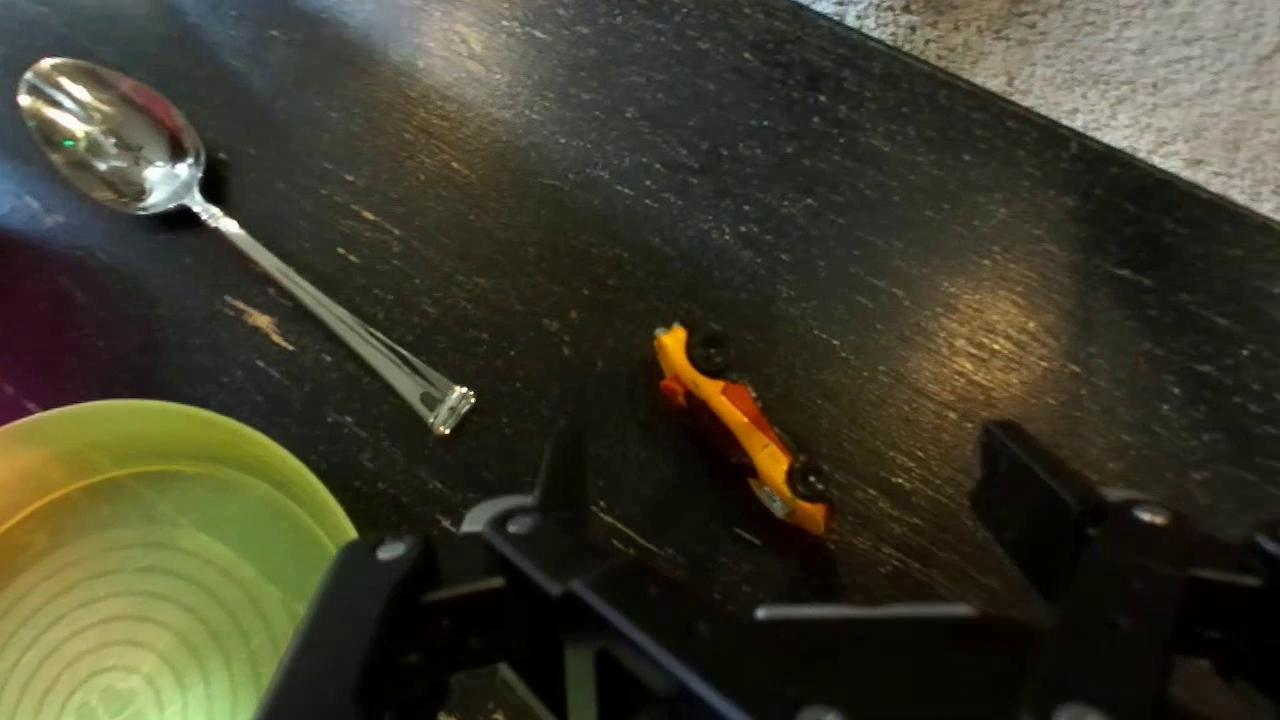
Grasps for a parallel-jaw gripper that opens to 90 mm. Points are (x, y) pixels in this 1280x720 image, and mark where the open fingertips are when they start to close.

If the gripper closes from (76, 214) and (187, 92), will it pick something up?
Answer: Yes

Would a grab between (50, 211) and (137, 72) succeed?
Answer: Yes

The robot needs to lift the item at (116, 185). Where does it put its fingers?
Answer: [[105, 238], [225, 116]]

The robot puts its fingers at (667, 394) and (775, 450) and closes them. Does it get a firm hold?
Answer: No

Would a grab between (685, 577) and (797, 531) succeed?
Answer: No

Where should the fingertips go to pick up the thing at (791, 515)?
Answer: [[676, 463], [787, 406]]

